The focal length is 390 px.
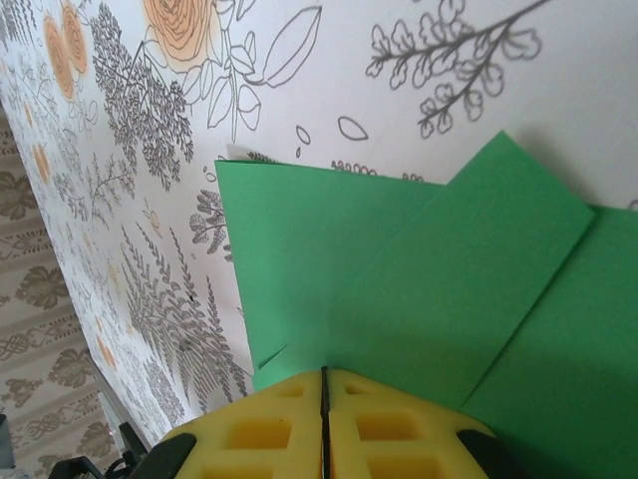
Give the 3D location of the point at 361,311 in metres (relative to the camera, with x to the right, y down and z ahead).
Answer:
(0.008, 0.014, 0.077)

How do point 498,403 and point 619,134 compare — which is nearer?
point 619,134

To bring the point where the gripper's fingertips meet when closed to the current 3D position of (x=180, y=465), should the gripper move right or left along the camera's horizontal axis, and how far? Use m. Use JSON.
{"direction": "left", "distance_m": 0.021}

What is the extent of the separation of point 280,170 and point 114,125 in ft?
0.387

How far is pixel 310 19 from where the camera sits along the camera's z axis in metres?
0.066

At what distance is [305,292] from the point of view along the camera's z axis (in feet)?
0.297

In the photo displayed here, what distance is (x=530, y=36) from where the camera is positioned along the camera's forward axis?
43 mm

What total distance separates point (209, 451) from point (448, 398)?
4.0 cm

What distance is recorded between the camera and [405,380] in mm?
74

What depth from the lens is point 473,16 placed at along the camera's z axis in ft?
0.155

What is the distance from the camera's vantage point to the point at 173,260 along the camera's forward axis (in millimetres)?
157

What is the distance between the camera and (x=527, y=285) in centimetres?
5.2

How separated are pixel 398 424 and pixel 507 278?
0.035 m

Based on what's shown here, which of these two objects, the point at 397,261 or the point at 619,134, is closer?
the point at 619,134

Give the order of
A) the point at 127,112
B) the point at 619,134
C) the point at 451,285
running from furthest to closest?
the point at 127,112 → the point at 451,285 → the point at 619,134

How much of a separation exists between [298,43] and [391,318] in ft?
0.174

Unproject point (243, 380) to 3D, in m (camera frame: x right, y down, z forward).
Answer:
(-0.028, 0.051, 0.139)

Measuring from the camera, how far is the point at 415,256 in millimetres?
64

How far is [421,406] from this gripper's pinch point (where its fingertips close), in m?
0.029

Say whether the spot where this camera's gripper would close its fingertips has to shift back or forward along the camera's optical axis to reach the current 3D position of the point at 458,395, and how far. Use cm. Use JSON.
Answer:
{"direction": "back", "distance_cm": 2.7}

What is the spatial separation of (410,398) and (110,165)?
17.6cm

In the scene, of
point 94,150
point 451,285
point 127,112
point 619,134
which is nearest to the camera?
point 619,134

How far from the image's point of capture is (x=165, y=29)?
106mm

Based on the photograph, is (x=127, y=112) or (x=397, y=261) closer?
(x=397, y=261)

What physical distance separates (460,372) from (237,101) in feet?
0.241

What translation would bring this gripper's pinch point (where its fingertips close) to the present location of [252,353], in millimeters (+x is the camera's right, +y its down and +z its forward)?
(-23, 0, 28)

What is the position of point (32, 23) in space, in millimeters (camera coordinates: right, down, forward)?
(-165, -123, 220)
